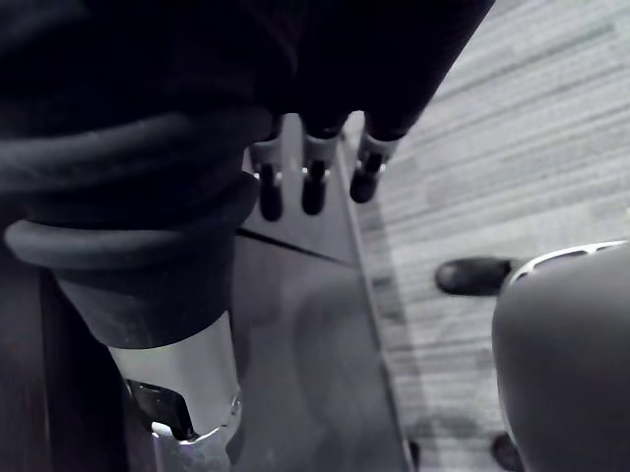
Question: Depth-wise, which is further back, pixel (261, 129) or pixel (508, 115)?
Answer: Pixel (508, 115) is further.

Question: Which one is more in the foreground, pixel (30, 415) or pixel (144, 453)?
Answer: Pixel (30, 415) is the nearer one.

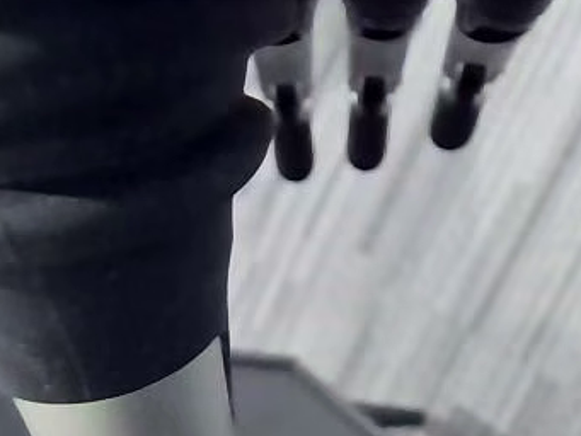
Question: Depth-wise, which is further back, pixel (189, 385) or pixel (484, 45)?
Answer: Pixel (484, 45) is further.

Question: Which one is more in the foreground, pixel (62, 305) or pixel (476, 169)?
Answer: Pixel (62, 305) is the nearer one.

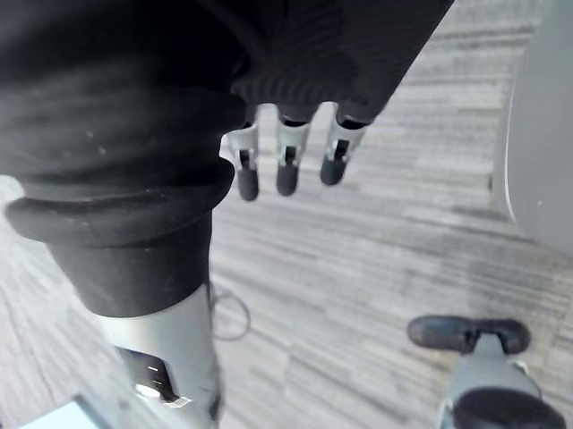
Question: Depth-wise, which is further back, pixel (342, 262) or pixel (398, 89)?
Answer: Pixel (342, 262) is further.

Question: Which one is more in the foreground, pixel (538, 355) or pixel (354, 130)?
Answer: Pixel (354, 130) is the nearer one.

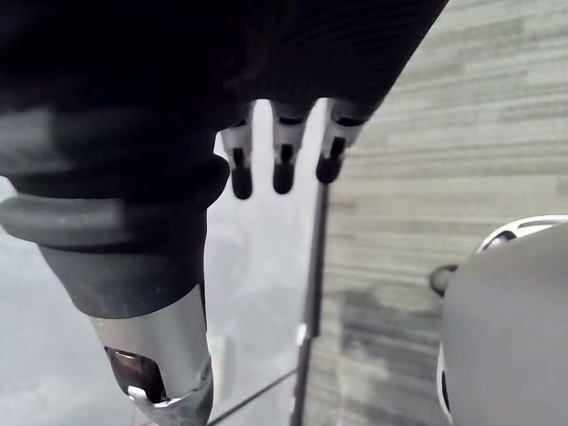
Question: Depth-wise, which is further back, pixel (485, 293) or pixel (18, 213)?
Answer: Pixel (485, 293) is further.

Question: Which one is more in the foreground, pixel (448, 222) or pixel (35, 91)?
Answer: Pixel (35, 91) is the nearer one.

